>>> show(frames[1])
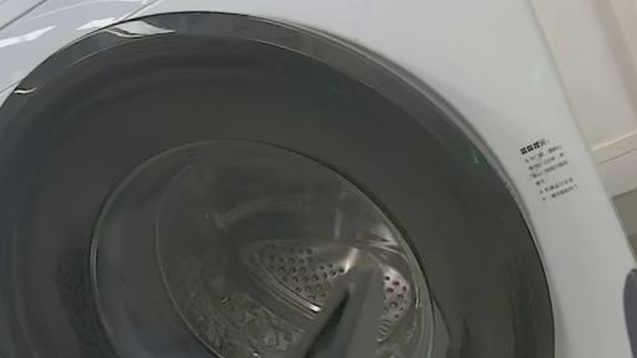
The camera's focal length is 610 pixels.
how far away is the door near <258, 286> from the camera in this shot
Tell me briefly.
Around 58.2 cm.
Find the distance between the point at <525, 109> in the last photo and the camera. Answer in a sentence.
That's 40.1 cm.
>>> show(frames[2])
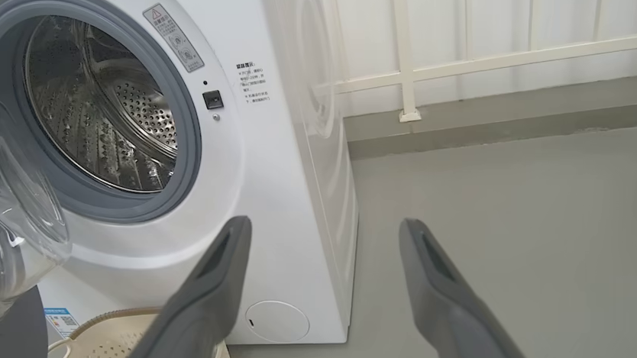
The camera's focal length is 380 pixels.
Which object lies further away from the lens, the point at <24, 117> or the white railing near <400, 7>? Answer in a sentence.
The white railing near <400, 7> is the more distant one.
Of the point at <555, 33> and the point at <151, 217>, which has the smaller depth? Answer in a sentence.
The point at <151, 217> is nearer.
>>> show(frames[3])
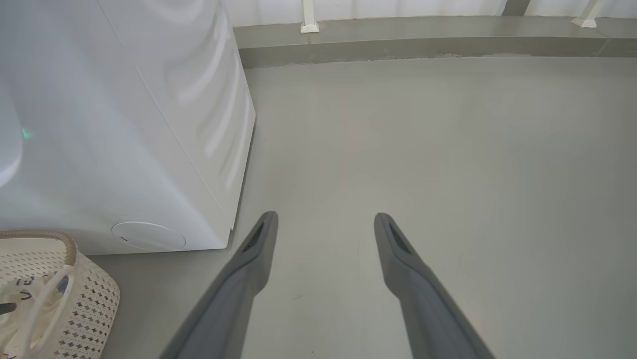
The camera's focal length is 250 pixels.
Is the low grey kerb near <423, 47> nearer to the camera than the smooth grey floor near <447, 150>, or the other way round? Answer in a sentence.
It looks like the smooth grey floor is nearer.
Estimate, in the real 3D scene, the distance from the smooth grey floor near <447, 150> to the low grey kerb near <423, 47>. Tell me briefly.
Best guess: 53.3 cm.
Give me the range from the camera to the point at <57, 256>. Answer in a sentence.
Its depth is about 34.4 cm.
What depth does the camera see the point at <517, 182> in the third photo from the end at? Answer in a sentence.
Its depth is about 41.8 cm.
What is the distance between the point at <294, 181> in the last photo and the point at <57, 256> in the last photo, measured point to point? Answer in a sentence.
I'd say 40.3 cm.
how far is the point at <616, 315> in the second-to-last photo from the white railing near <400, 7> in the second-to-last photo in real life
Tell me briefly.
91.8 cm
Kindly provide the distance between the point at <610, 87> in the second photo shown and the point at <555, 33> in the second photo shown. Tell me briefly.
Straight line: 27.4 cm.
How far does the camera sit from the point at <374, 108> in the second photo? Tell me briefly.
About 134.5 cm.
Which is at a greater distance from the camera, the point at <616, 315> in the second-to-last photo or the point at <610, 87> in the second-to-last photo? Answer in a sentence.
The point at <610, 87> in the second-to-last photo is further.
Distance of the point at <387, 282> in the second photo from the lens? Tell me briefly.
Approximately 74.8 cm.
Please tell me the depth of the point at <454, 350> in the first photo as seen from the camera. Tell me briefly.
Roughly 45.1 cm from the viewpoint.
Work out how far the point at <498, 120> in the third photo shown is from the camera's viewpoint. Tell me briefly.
Somewhere near 63.5 cm.
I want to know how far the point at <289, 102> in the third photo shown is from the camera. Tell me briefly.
Close to 76.1 cm.
